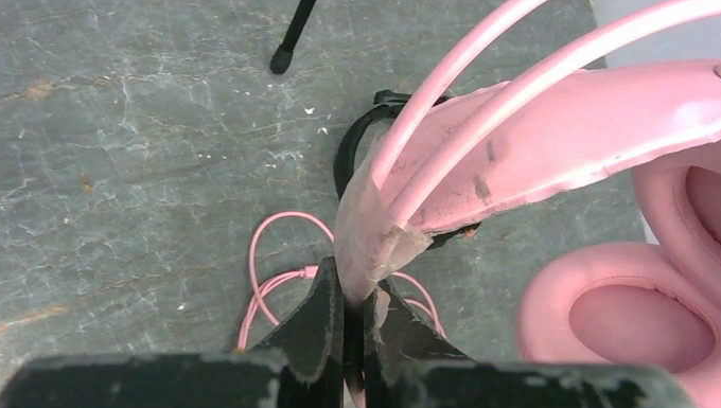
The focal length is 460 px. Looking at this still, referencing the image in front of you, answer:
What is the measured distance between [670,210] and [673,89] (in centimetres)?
7.9

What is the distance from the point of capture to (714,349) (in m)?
0.19

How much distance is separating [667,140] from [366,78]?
0.44 meters

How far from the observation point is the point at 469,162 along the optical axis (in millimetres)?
105

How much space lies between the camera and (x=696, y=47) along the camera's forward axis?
74.1cm

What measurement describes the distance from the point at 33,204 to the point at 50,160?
0.04 metres

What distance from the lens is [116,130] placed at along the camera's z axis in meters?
0.37

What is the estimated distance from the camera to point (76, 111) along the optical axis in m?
0.36

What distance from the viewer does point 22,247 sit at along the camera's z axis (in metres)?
0.32

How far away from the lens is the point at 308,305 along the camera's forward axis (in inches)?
4.07

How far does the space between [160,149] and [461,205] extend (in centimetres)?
34.7

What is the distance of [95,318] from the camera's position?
33.5 centimetres

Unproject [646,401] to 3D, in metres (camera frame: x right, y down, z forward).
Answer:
(0.020, 0.014, 0.032)

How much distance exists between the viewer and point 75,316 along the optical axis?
1.080ft

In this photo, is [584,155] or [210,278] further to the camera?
[210,278]

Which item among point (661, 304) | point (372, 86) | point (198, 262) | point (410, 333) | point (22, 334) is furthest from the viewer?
point (372, 86)

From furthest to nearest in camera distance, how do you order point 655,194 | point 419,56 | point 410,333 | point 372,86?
point 419,56 > point 372,86 > point 655,194 > point 410,333

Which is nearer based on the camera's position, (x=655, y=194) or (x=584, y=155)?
(x=584, y=155)

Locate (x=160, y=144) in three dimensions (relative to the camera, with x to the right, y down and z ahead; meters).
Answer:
(-0.170, -0.050, 0.390)

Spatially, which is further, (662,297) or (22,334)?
(22,334)

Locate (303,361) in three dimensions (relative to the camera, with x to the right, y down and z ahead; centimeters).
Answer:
(-0.9, 2.5, 7.2)

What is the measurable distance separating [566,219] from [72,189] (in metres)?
0.60

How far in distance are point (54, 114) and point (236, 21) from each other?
190mm
